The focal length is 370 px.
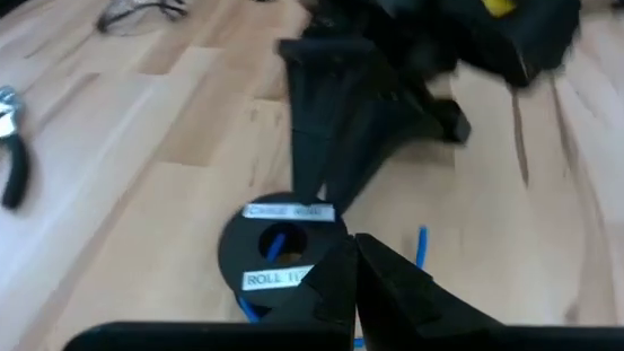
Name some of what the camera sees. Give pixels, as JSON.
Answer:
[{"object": "cords", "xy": [278, 245]}]

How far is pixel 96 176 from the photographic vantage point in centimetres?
27.4

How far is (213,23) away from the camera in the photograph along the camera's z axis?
1.399 feet

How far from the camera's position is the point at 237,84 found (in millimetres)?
344

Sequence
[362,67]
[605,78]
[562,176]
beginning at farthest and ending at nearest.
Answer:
1. [605,78]
2. [562,176]
3. [362,67]

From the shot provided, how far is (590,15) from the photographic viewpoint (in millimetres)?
391

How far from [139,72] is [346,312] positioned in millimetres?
374

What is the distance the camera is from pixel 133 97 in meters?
0.34

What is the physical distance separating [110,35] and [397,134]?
1.218 ft

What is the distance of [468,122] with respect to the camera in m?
0.27

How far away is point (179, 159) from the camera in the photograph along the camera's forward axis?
0.28 metres

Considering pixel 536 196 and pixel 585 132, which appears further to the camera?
pixel 585 132

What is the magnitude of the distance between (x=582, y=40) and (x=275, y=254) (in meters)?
0.37

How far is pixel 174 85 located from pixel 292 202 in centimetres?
21.1

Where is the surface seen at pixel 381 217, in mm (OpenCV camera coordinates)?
(45, 27, 236)

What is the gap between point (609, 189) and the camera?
242 millimetres

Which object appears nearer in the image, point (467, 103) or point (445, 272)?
point (445, 272)

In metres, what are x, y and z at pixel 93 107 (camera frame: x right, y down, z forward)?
(-0.200, -0.061, 0.333)
